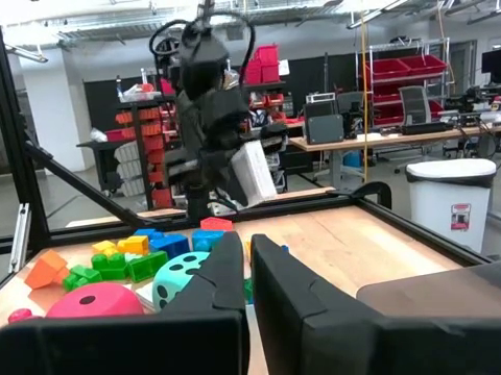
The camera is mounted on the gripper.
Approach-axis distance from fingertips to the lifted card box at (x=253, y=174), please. 295 mm
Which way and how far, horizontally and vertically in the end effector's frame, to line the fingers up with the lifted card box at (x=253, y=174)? 33 mm right, 71 mm down
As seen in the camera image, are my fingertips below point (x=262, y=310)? no
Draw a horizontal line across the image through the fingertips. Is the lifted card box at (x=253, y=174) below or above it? above
